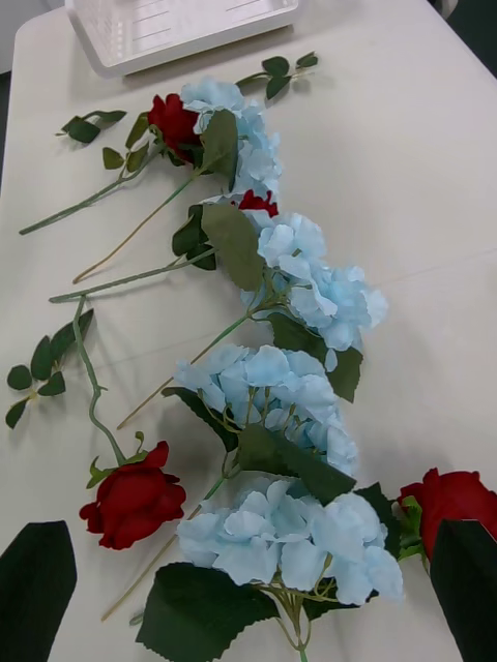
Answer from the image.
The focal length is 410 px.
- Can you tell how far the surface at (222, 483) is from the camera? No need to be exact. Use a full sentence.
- In this image, the depth of the surface at (222, 483) is roughly 380 mm.
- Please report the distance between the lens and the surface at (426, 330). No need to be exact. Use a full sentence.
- The estimated depth of the surface at (426, 330) from the camera is 404 mm.
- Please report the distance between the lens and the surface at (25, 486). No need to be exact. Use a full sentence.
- Relative to the camera, the surface at (25, 486) sits at a depth of 419 mm.
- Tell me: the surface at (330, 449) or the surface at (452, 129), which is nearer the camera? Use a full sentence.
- From the camera's viewpoint, the closer of the surface at (330, 449) and the surface at (452, 129) is the surface at (330, 449).
